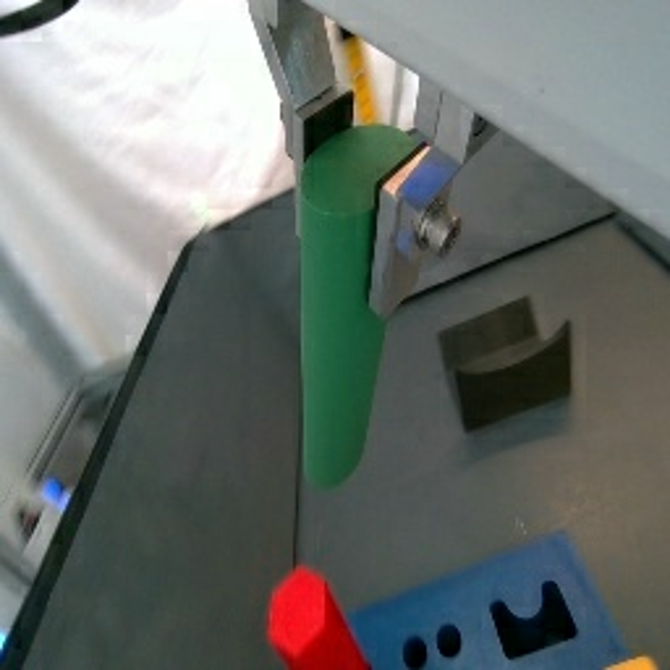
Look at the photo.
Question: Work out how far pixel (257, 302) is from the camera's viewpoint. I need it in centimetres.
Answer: It's 68.2 centimetres away.

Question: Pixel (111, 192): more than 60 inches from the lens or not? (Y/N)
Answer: N

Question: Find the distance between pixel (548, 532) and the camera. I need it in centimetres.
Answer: 37.3 centimetres from the camera.

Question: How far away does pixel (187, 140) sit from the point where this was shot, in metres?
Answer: 0.752 metres, roughly.

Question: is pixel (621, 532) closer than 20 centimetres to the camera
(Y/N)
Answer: N

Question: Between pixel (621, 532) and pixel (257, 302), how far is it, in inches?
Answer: Close to 20.7 inches.

